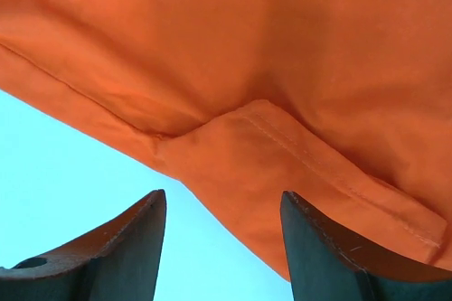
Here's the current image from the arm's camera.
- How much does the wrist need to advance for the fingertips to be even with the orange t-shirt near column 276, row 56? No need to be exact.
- 10 centimetres ahead.
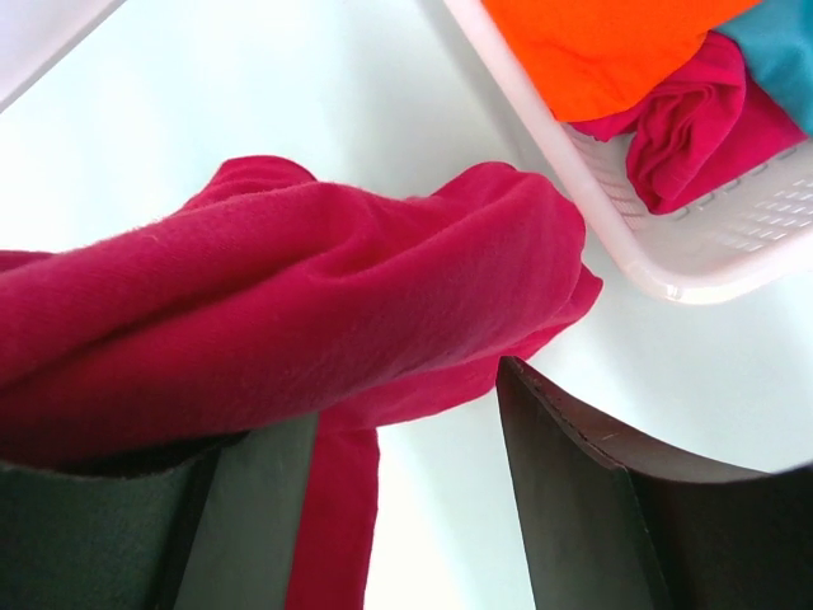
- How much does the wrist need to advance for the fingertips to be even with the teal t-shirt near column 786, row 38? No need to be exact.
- 15 centimetres ahead.
